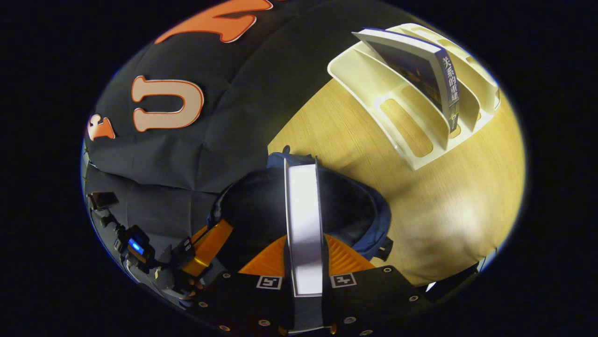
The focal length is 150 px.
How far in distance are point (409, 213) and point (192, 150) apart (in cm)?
82.1

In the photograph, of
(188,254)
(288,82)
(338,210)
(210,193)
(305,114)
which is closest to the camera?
(188,254)

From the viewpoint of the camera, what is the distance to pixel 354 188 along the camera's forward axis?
331 mm

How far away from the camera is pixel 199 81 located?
0.935ft

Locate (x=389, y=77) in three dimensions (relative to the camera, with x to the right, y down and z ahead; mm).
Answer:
(216, -259, 241)

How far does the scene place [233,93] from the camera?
40.1 cm

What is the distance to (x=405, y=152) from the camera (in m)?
0.277

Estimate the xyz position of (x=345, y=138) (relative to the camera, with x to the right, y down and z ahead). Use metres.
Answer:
(0.133, -0.113, 0.423)

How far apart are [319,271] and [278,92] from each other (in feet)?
1.889

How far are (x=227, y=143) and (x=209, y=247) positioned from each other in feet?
1.833

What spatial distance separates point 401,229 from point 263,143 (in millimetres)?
710

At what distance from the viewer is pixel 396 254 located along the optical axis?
9.78 inches

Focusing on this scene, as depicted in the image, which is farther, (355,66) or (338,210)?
(338,210)

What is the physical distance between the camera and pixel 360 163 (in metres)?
0.375

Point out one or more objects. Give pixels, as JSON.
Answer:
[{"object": "desk", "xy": [448, 206]}]

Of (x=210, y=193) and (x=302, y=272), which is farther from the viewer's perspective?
(x=210, y=193)

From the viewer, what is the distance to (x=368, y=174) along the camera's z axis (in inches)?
13.81

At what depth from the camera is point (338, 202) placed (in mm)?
347
